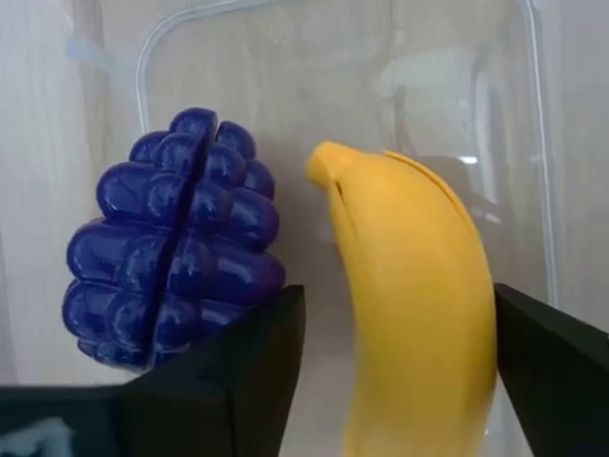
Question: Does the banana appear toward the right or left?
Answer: Right.

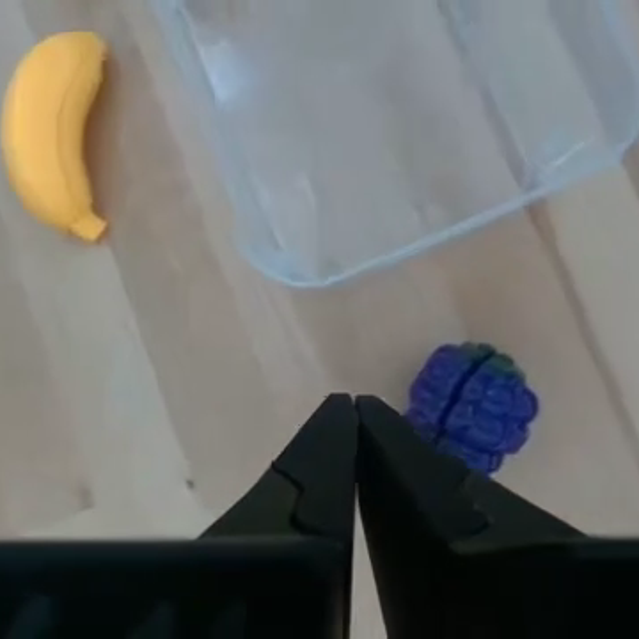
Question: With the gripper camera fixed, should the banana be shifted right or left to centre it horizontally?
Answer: Right.

